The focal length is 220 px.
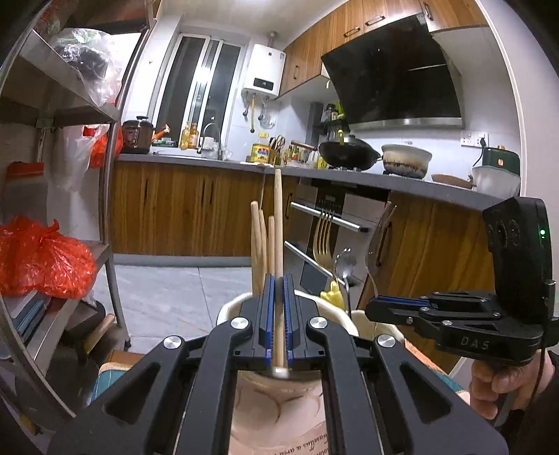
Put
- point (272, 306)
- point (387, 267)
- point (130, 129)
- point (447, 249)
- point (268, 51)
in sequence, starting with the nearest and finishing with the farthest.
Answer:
point (272, 306)
point (447, 249)
point (387, 267)
point (130, 129)
point (268, 51)

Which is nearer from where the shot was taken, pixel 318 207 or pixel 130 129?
pixel 318 207

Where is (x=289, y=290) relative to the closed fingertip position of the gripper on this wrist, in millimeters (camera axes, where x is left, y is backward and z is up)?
(-7, 24, 4)

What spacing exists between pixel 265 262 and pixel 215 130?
2.029 m

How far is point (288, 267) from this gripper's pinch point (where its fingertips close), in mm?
1083

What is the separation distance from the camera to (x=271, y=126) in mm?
2000

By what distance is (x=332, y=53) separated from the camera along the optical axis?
1070 mm

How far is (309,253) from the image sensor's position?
1.023 meters

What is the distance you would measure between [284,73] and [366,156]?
1366 millimetres

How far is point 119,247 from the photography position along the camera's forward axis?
124.3cm

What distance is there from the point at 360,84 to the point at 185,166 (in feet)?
4.231

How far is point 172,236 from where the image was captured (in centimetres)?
140.1

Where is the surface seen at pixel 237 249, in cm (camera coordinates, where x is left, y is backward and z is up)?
(30.7, -163.7, -14.6)

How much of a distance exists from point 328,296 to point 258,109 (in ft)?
7.022

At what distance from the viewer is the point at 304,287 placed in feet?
3.425

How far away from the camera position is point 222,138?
1949 millimetres

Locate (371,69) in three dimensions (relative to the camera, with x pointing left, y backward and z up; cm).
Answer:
(-57.1, -94.1, 97.1)

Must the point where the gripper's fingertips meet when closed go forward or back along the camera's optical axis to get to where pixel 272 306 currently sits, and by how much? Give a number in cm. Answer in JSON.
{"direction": "back", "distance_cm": 3.8}

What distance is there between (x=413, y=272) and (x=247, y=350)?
2.023 ft

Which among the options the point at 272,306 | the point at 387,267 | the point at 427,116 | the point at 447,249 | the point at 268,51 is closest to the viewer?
the point at 272,306

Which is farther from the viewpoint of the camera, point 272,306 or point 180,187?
point 180,187

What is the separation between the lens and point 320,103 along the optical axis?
1.765 meters

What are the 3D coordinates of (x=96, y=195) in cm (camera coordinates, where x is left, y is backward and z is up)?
(123.0, -106.7, 23.2)

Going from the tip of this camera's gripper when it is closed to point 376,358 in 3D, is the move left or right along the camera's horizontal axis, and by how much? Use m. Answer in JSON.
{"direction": "right", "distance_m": 0.036}

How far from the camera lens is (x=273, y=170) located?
139.6cm

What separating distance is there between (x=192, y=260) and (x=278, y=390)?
1.565 m

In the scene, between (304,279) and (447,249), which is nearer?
(447,249)
